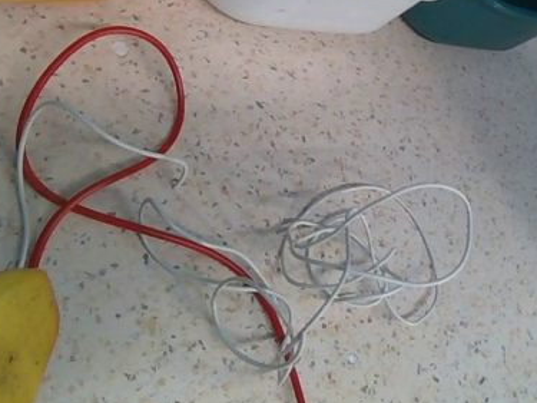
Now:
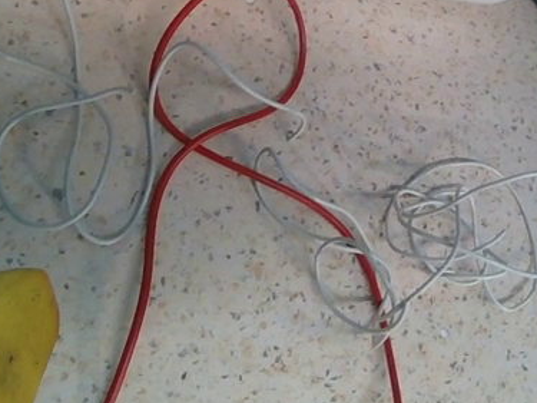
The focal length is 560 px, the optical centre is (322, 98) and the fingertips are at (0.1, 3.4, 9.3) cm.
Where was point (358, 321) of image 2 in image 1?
[262, 361]
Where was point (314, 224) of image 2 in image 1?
[207, 269]
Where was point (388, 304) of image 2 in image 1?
[288, 337]
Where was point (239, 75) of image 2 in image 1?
[115, 129]
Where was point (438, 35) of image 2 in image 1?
[319, 67]
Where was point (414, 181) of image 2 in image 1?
[307, 212]
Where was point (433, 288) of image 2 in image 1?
[336, 315]
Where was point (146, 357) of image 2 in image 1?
out of view
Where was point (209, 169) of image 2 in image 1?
[90, 229]
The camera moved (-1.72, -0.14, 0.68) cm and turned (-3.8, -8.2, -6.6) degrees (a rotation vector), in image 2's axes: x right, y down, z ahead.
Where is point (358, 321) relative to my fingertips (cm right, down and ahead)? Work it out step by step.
Same point in image 1: (262, 361)
Lens distortion: small
Corrected for the turn = (262, 361) rotated by (3.8, 8.2, 6.6) degrees = (316, 311)
Disparity in x = 316 - 358 = -42 px
Pixels from centre = 316 - 322 = -6 px
Depth = (focal length × move right - pixels from centre × move ahead) / disparity = (560 × (-1.72) - (-6) × 0.68) / (-42) = (-963.2 - (-4.08)) / (-42) = -959.12 / (-42) = 22.8 cm
Right of the camera = (x - centre x) × depth / focal length = (358 - 322) × 22.8 / 560 = 1.5 cm
Down from the camera = (y - centre y) × depth / focal length = (321 - 98) × 22.8 / 560 = 9.1 cm
Offset = (right, down, depth) - fingertips = (1.5, 9.1, 22.8) - (0.1, 3.4, 9.3) = (1.4, 5.7, 13.5) cm
Between the fingers? no
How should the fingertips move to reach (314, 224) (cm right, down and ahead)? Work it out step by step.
Same point in image 1: (207, 269)
Lens distortion: small
Corrected for the turn = (207, 269) rotated by (3.8, 8.2, 6.6) degrees = (274, 217)
Disparity in x = 274 - 314 = -40 px
Pixels from centre = 274 - 322 = -48 px
Depth = (focal length × move right - pixels from centre × move ahead) / disparity = (560 × (-1.72) - (-48) × 0.68) / (-40) = (-963.2 - (-32.64)) / (-40) = -930.56 / (-40) = 23.3 cm
Right of the camera = (x - centre x) × depth / focal length = (314 - 322) × 23.3 / 560 = -0.3 cm
Down from the camera = (y - centre y) × depth / focal length = (224 - 98) × 23.3 / 560 = 5.2 cm
Offset = (right, down, depth) - fingertips = (-0.3, 5.2, 23.3) - (0.1, 3.4, 9.3) = (-0.4, 1.8, 14.0) cm
Between the fingers? no
